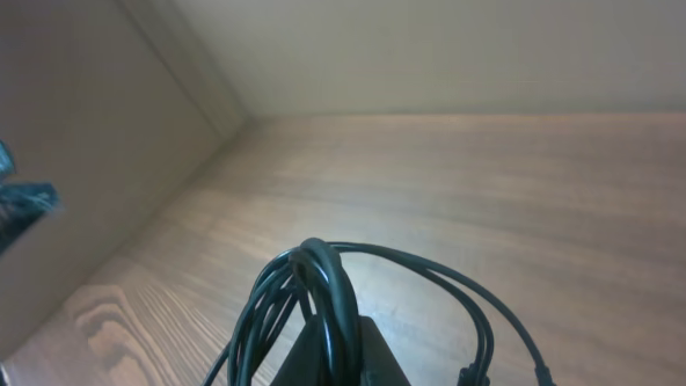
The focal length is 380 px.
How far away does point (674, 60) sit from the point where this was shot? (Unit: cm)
about 44.6 centimetres

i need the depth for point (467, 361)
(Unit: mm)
about 369 millimetres

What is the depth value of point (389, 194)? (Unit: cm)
about 59.7 centimetres

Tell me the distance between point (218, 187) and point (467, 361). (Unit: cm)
about 67.9 centimetres

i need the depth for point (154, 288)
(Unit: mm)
about 697 millimetres

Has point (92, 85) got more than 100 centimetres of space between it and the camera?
no

